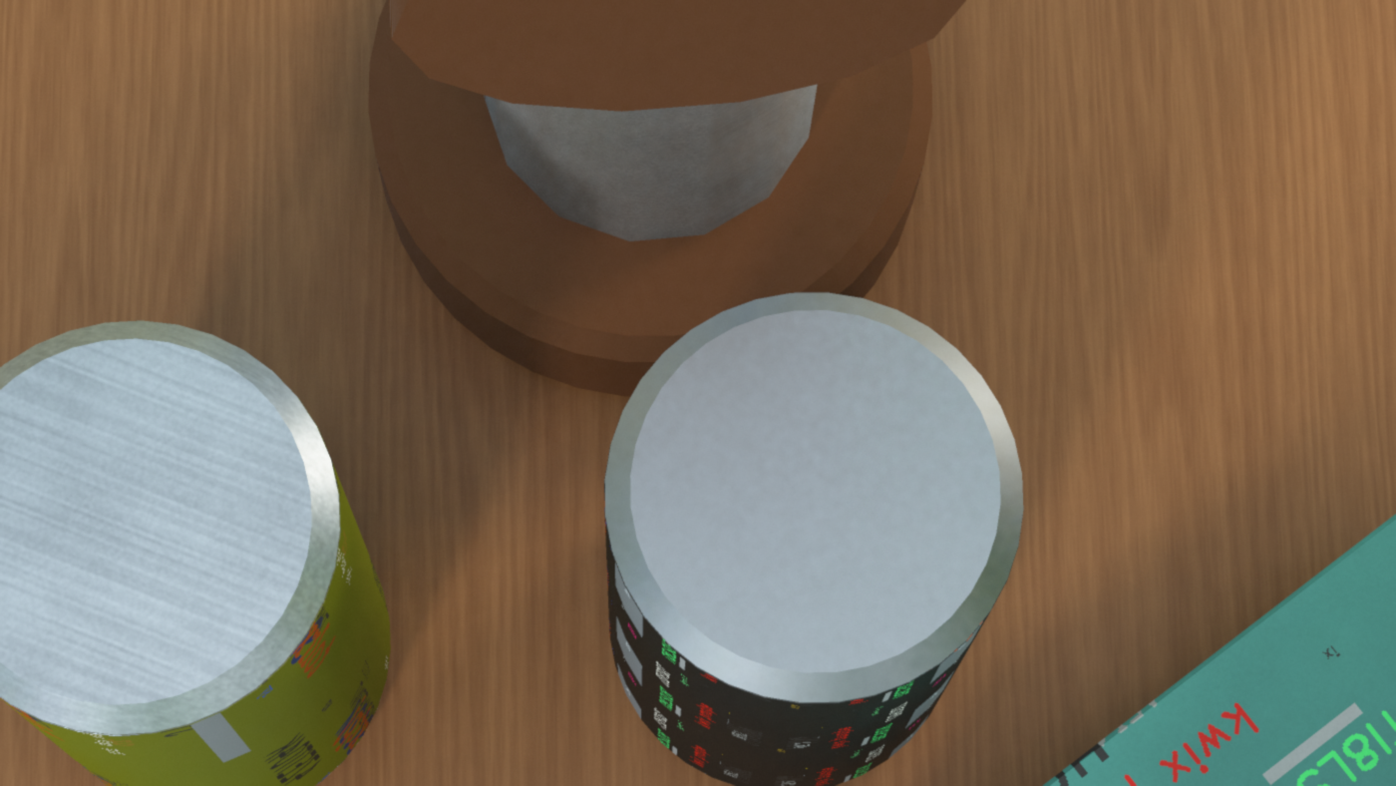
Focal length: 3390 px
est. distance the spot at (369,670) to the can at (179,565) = 9.0 cm.
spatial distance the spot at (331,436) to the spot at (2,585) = 13.8 cm.
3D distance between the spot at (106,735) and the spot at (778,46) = 14.9 cm.
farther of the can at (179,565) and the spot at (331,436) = The spot at (331,436).
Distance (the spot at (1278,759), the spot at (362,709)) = 16.5 cm.
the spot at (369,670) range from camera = 60.8 cm.
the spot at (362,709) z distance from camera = 61.9 cm.
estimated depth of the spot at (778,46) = 49.0 cm.
